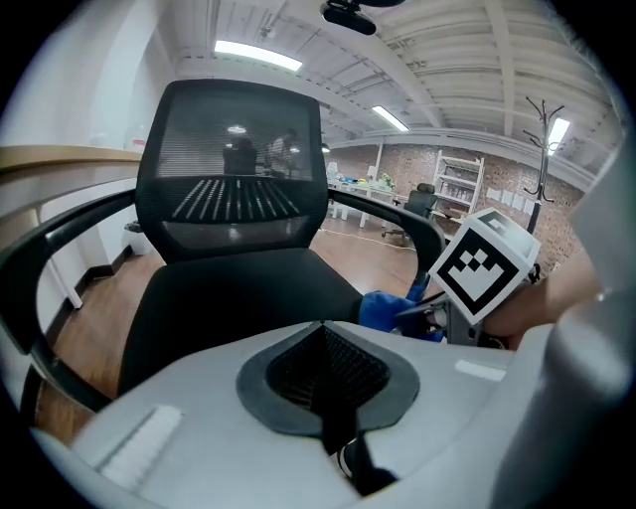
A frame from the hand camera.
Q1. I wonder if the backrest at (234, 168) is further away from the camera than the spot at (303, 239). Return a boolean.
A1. False

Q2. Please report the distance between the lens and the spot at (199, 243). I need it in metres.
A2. 0.335 m.

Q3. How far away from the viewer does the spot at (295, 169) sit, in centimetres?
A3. 38.4 cm.

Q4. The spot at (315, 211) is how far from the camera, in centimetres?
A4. 43.1 cm.

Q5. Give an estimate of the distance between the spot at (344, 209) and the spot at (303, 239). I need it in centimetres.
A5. 271.5 cm.

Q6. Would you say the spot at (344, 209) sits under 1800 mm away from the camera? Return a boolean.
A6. False

